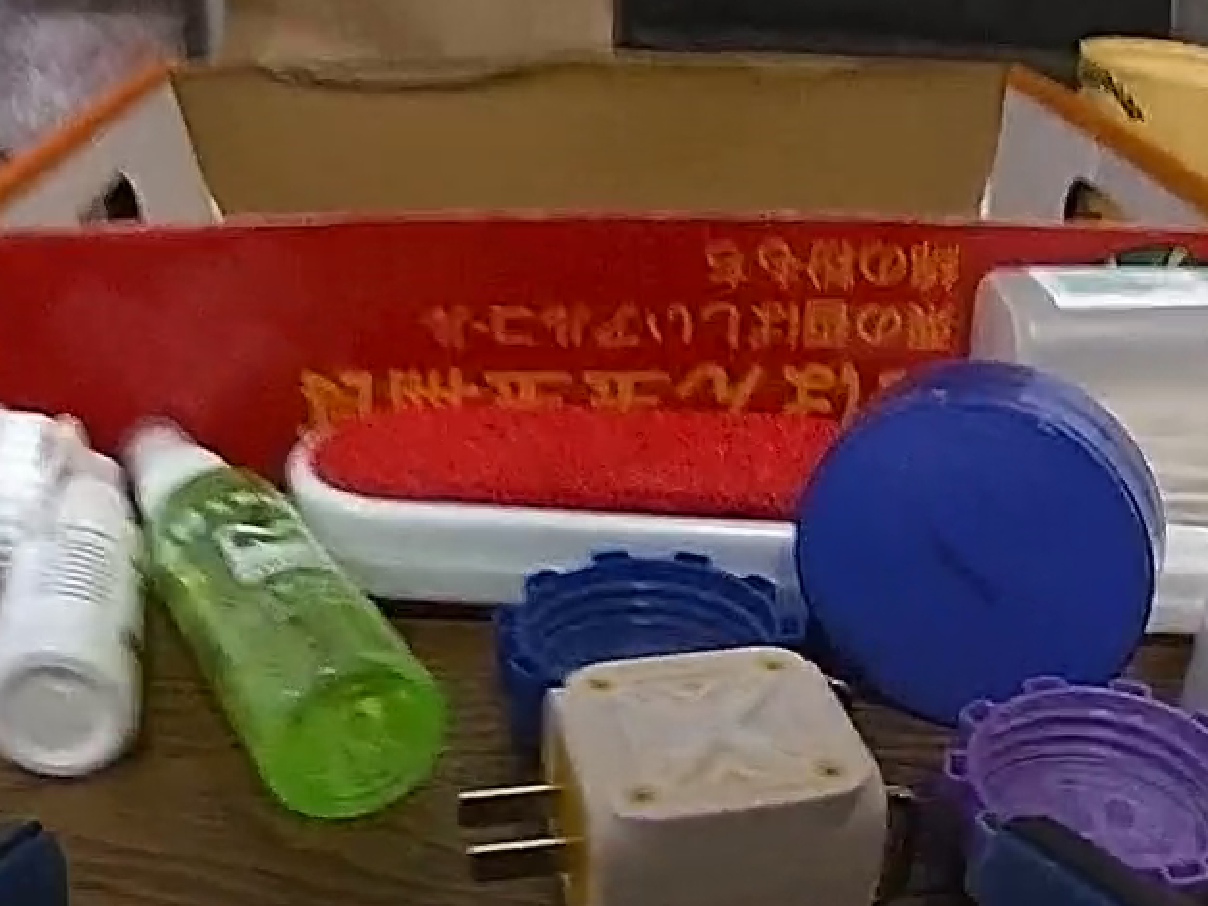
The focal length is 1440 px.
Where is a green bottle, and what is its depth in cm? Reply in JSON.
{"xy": [338, 718], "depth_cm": 22.8}
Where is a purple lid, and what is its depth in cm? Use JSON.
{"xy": [1139, 777], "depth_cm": 21.2}
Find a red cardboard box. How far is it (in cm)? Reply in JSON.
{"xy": [251, 255], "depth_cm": 31.3}
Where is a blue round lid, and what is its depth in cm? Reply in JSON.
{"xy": [979, 525], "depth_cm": 23.8}
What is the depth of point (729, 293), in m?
0.317
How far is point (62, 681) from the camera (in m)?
0.238
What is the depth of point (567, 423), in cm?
30.8
